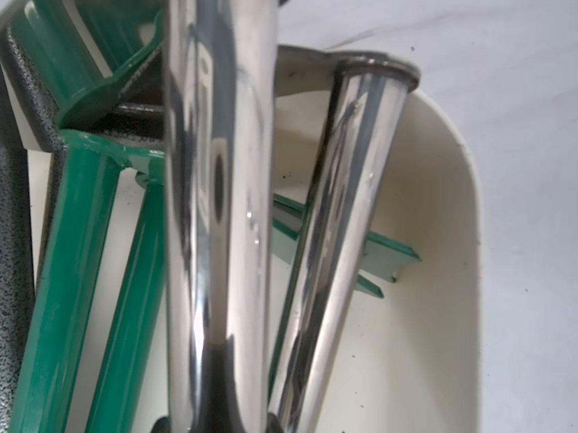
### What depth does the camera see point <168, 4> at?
about 2.5 inches

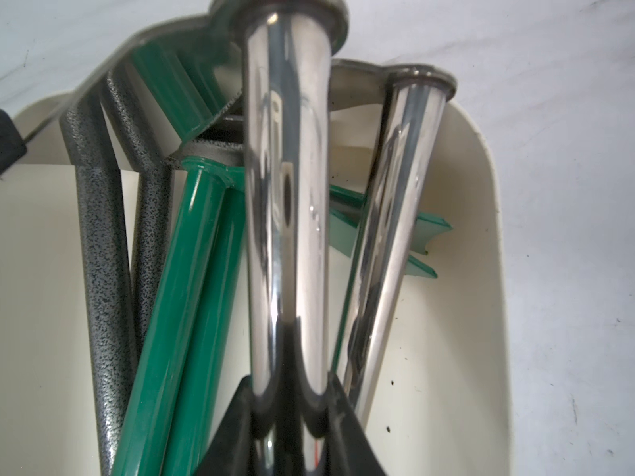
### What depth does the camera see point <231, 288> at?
about 6.1 inches

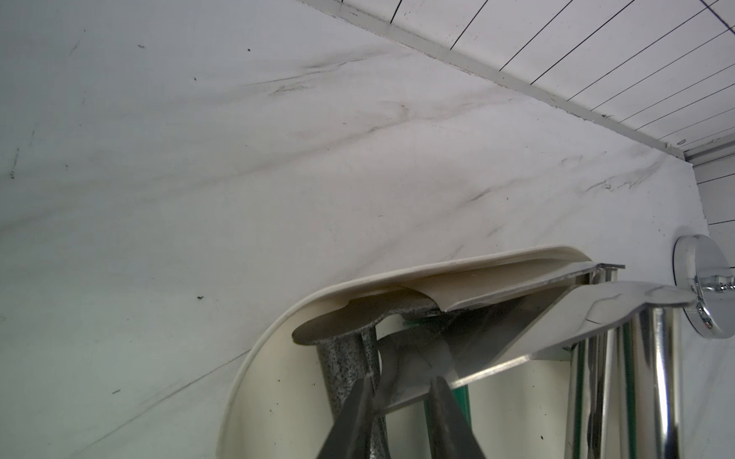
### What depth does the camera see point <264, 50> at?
about 8.5 inches

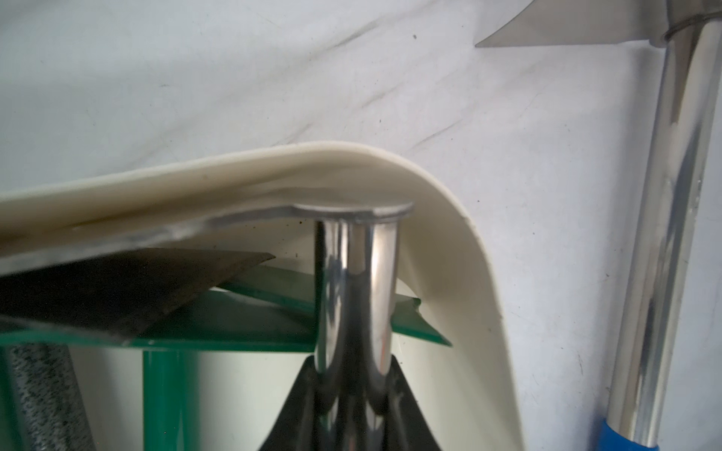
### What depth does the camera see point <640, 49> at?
about 6.7 inches

